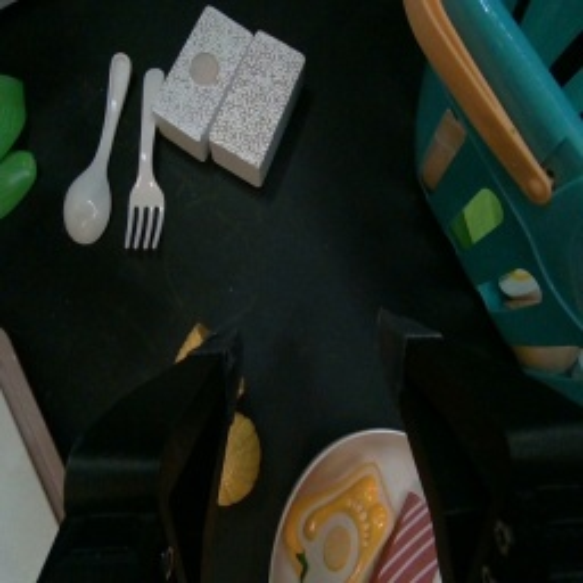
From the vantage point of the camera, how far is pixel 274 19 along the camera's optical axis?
0.874 feet

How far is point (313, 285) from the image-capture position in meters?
0.235

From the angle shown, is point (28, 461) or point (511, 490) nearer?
point (511, 490)

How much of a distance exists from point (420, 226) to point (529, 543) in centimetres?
19.6

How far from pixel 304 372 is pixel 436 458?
0.398 feet

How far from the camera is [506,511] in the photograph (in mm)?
74

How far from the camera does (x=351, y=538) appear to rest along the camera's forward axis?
0.199 metres

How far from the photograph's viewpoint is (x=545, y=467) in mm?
70

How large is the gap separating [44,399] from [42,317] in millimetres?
39

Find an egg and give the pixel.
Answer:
(351, 536)

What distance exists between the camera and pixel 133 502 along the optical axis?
0.070 m

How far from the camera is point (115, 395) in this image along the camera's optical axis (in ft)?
0.714

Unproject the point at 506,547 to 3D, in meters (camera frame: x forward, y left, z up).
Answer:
(0.075, -0.046, -0.041)

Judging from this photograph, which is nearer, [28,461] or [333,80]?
[28,461]

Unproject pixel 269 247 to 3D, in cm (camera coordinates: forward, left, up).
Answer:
(23.8, 1.4, 2.3)

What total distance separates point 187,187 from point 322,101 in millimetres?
107

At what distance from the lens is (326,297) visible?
234 mm

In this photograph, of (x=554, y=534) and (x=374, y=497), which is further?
(x=374, y=497)
